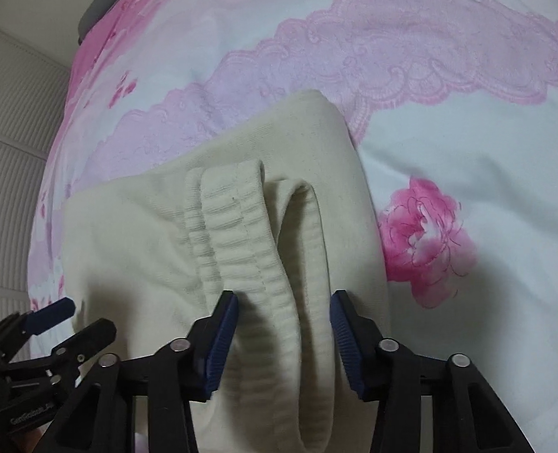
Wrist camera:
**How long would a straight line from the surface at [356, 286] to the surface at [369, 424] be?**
Approx. 7.4 cm

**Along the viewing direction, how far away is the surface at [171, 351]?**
Approx. 7.1 cm

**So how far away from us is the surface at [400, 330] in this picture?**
Approx. 10.9 cm

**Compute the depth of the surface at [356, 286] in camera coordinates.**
Approx. 11.5 cm

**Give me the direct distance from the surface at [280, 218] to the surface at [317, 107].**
Approx. 7.5 cm

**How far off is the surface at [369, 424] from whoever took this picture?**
Approx. 9.1 cm

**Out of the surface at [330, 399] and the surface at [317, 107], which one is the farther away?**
The surface at [317, 107]

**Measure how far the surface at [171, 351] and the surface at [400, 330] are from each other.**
Approx. 10.4 cm

